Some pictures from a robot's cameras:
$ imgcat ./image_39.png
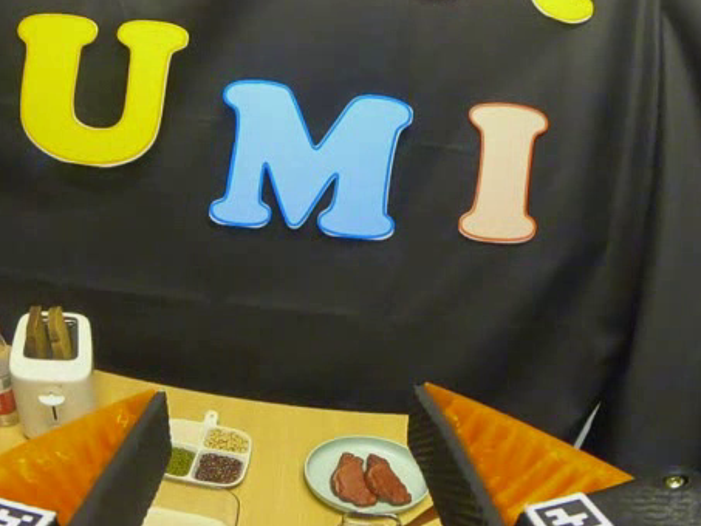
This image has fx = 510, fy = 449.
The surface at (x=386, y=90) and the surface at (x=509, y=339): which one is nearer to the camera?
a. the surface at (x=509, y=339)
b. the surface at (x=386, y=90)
b.
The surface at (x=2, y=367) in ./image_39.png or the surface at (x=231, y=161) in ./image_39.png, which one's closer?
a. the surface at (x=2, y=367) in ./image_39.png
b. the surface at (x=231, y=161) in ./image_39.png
a.
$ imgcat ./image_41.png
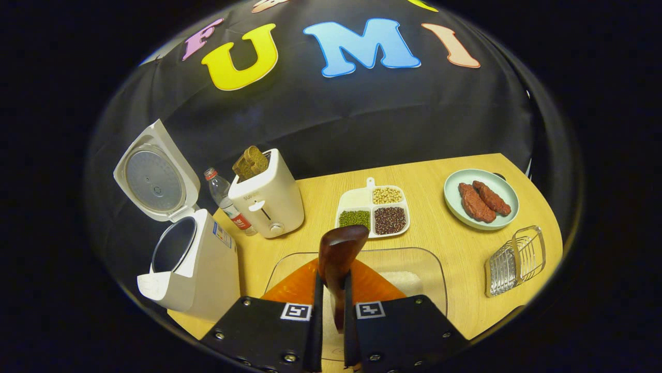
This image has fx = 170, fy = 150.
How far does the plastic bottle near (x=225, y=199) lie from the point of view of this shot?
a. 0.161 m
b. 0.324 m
b.
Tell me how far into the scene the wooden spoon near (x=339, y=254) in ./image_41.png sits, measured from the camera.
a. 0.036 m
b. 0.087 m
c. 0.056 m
b.
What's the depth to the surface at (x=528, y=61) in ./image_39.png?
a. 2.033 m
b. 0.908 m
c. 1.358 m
b.
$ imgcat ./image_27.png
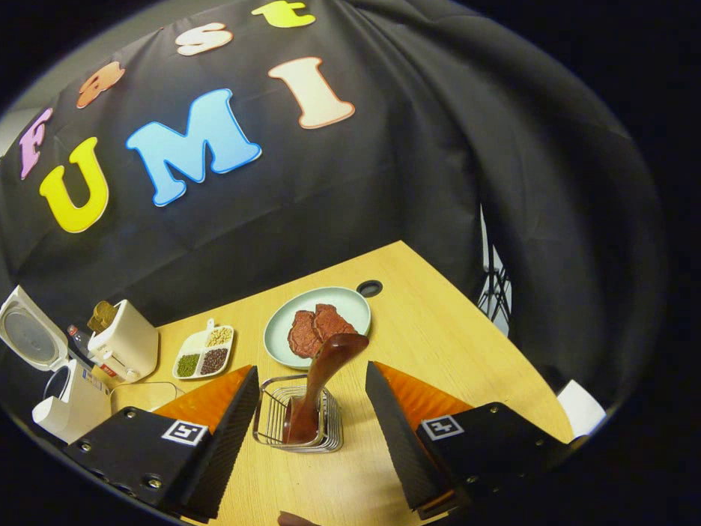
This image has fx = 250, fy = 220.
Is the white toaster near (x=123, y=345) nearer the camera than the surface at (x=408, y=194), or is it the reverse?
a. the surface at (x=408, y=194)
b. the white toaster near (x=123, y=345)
b.
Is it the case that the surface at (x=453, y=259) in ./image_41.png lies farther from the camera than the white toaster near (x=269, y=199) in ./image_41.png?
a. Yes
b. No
b.
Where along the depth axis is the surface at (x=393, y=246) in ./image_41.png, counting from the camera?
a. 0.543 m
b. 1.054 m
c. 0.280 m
c.
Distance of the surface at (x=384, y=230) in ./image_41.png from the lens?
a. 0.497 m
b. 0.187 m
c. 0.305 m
c.
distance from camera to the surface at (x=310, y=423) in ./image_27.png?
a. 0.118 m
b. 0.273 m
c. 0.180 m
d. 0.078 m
c.
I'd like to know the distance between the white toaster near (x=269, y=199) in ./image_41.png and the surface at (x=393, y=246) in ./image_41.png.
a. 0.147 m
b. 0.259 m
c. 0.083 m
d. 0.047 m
b.
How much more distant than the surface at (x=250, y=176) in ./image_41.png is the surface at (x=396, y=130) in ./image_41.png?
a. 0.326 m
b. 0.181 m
b.
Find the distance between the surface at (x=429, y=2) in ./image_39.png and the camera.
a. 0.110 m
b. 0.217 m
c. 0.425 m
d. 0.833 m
d.
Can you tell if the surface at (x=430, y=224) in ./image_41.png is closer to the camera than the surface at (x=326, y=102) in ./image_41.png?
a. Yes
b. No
a.
